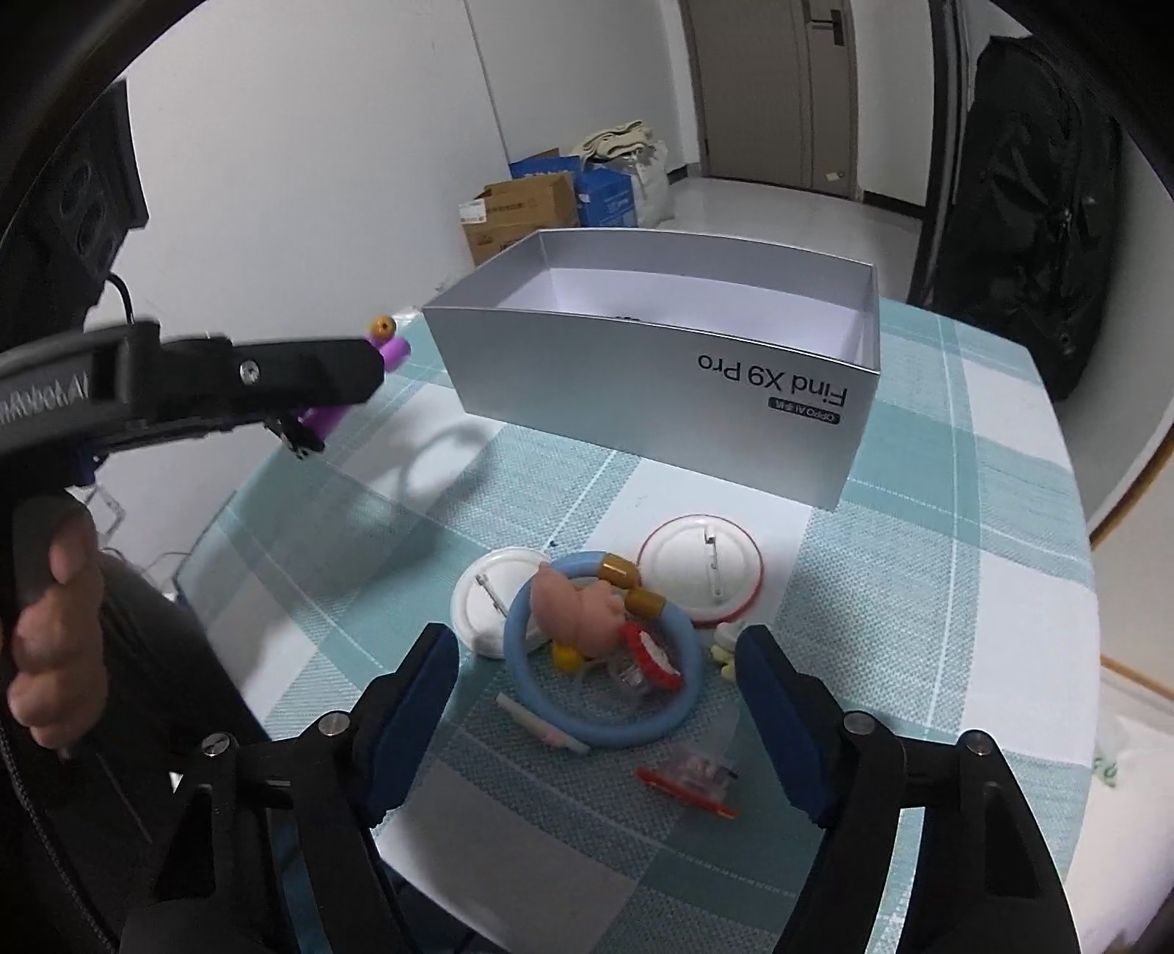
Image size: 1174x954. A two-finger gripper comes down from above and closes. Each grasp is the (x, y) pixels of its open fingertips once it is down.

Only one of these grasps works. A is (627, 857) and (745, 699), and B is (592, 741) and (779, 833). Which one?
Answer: A

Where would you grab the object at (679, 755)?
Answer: [[658, 834], [722, 722]]

